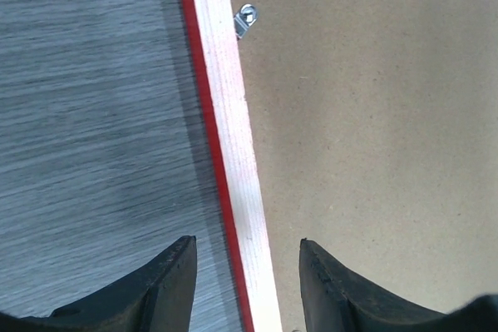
Q: Would you say the small metal clip located at column 246, row 17 is less than 0.2 m from the gripper's fingertips? (yes/no)
A: yes
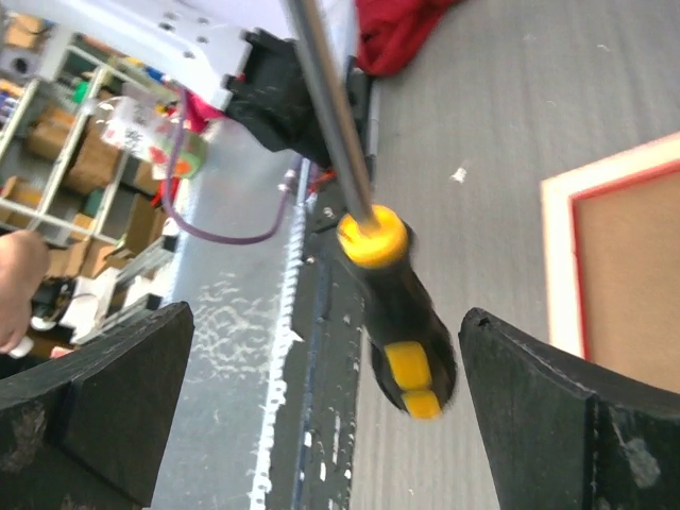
Q: Would you say the screwdriver located at column 412, row 351 is less than 0.02 m from the gripper's fingertips? (yes/no)
A: no
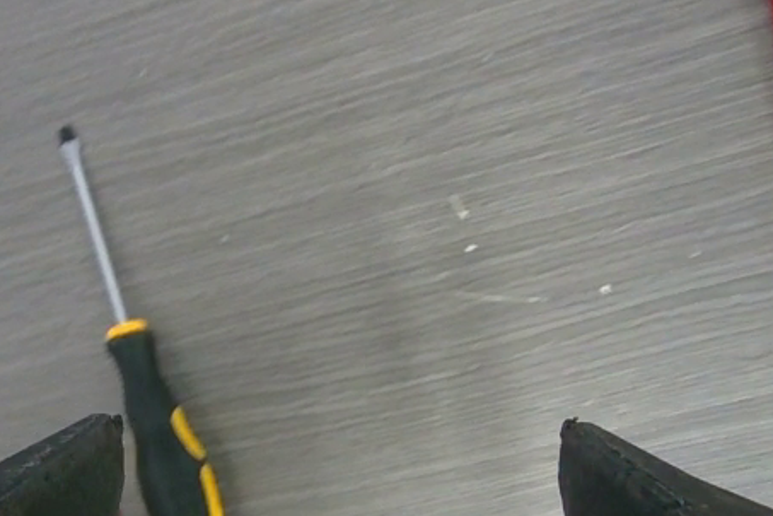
Q: Would you say the screwdriver located at column 178, row 487 is less than 0.38 m from the gripper's fingertips? (yes/no)
A: yes
